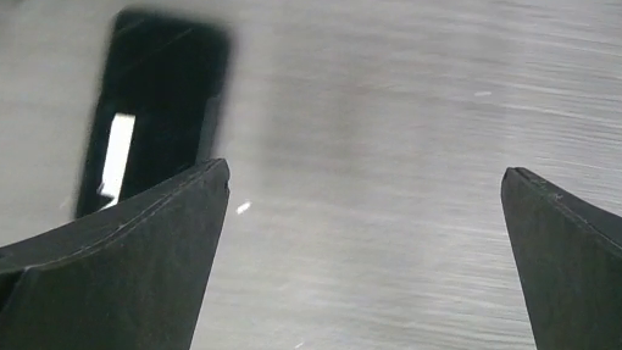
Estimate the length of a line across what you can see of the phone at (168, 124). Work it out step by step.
True span ≈ 7.5 cm
Edges: (96, 109), (215, 135)
Apparent span = √((215 - 96)² + (135 - 109)²) = 122 px
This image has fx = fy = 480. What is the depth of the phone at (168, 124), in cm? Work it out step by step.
Depth = focal length · true span / apparent span = 480 · 7.5 / 122 = 29.5 cm
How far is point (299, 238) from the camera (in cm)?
30.8
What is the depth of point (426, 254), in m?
0.312
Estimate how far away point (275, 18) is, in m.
0.308
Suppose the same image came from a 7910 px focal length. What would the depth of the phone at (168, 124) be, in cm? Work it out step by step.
Depth = focal length · true span / apparent span = 7910 · 7.5 / 122 = 486.3 cm
